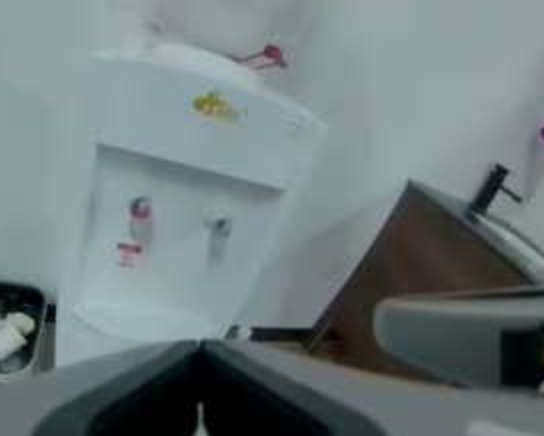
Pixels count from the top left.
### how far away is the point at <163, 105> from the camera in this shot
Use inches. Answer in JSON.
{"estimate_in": 11.2}

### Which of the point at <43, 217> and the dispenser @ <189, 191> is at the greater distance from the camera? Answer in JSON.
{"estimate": "point at <43, 217>"}

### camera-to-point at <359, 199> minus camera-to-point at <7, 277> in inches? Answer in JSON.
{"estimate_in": 11.6}

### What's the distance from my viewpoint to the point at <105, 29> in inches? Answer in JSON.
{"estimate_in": 15.4}

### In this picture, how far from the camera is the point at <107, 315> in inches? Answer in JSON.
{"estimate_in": 16.4}

